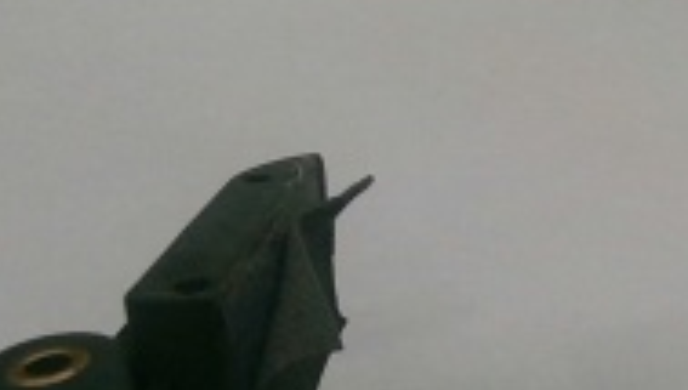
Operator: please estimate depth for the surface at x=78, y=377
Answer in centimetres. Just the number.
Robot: 7.7
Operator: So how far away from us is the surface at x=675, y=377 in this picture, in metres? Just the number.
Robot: 0.147
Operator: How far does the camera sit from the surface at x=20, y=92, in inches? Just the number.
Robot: 8.5
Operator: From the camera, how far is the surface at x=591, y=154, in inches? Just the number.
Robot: 7.6
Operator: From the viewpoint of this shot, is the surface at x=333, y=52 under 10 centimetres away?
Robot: No
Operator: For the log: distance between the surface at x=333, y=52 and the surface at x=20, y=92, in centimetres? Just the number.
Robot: 7.7
